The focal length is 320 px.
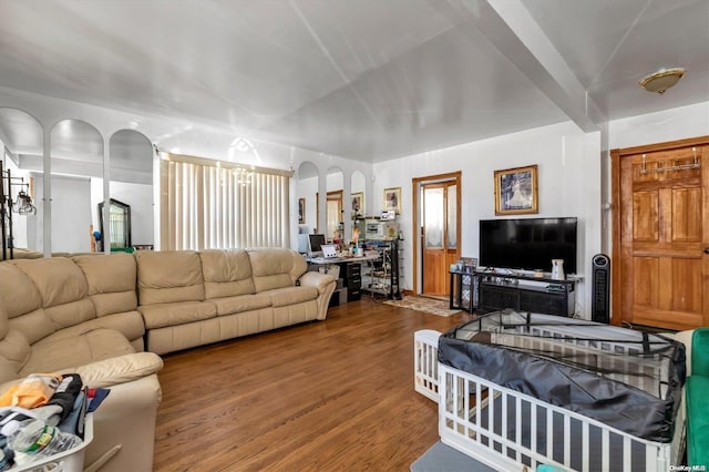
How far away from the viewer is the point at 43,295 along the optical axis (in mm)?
2561

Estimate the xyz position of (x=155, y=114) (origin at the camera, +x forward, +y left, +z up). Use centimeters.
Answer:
(391, 241, 147)

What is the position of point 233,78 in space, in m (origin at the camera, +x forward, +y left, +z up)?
(2.91, 1.10, 1.43)

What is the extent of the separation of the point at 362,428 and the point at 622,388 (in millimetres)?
1347

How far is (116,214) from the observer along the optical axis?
6.05 m

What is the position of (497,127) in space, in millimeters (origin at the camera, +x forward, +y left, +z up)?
(4395, -1958, 1474)

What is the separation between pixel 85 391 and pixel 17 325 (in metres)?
1.69

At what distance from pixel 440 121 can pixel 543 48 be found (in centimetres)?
187

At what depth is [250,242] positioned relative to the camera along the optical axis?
16.1 ft

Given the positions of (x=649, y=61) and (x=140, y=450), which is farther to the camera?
(x=649, y=61)

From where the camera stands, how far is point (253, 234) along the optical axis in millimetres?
4922

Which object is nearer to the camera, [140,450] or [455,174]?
[140,450]

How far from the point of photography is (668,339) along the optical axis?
179 centimetres

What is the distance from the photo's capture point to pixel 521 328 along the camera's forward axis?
2.16m

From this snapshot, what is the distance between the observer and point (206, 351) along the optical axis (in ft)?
10.7

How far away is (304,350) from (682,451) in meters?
2.69

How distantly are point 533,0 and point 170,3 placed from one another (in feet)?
7.19

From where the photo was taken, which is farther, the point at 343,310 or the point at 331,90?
the point at 343,310

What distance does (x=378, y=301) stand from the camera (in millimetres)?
5453

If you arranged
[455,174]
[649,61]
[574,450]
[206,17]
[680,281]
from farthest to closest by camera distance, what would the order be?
[455,174], [680,281], [649,61], [206,17], [574,450]

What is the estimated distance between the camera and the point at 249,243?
4887 mm

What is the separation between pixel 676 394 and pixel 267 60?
10.3 feet

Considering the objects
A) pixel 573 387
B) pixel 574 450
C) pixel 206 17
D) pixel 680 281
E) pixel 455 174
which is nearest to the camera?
pixel 573 387
